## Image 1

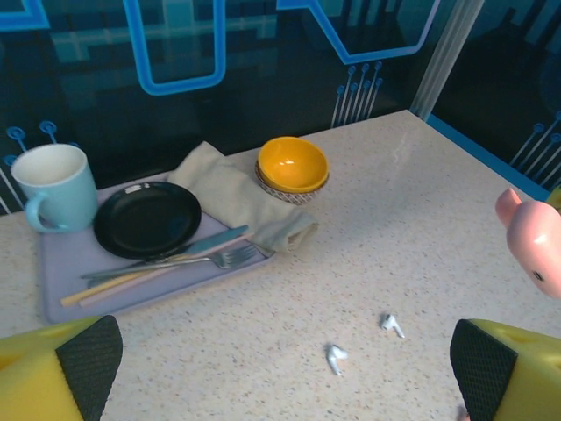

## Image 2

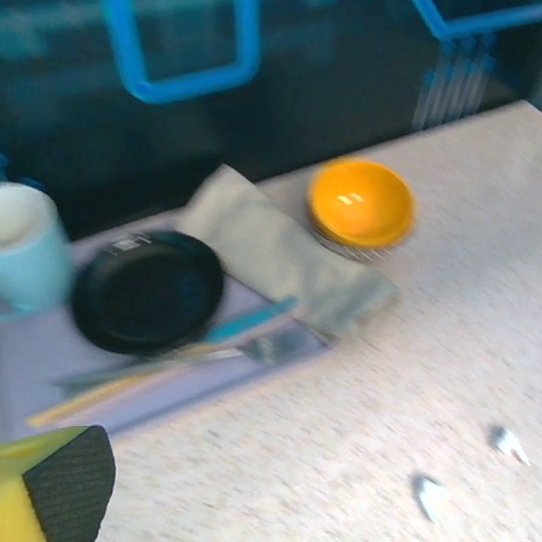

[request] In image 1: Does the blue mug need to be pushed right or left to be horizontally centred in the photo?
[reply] right
